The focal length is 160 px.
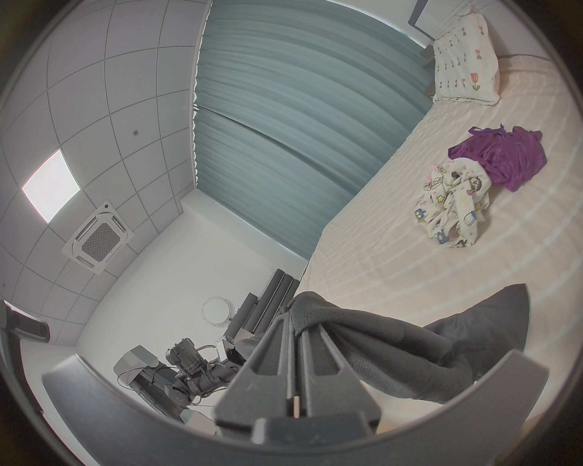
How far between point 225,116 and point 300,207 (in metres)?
1.657

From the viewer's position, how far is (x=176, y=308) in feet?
7.124

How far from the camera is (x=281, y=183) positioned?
83.90 inches

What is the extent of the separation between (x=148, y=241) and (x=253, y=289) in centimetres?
231.3

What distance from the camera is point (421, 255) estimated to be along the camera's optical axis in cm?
38.0

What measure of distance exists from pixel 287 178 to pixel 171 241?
2.558 meters

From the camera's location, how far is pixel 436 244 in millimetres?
346

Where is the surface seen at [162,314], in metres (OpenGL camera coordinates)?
(-2.184, -1.377, -2.021)

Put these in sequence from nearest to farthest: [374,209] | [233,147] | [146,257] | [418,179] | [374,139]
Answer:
1. [418,179]
2. [374,209]
3. [374,139]
4. [233,147]
5. [146,257]

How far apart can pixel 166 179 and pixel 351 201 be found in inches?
112.29

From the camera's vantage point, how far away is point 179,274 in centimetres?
244.8

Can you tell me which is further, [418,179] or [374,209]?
[374,209]

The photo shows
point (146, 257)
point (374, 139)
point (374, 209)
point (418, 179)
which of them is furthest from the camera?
point (146, 257)

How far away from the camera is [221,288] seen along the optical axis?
102.55 inches

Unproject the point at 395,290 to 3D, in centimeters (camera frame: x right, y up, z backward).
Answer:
(31.8, -17.2, -40.8)

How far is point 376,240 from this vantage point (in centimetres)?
67.2

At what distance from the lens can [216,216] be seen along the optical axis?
2.919 m

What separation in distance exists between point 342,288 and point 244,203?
2436mm

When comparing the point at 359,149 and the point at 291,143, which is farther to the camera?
the point at 291,143

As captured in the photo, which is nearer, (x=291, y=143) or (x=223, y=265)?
(x=291, y=143)

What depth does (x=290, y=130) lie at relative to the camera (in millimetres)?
1555

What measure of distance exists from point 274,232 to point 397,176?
239.6 cm

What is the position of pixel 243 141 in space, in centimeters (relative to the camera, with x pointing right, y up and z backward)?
(-62.8, 122.4, -186.5)
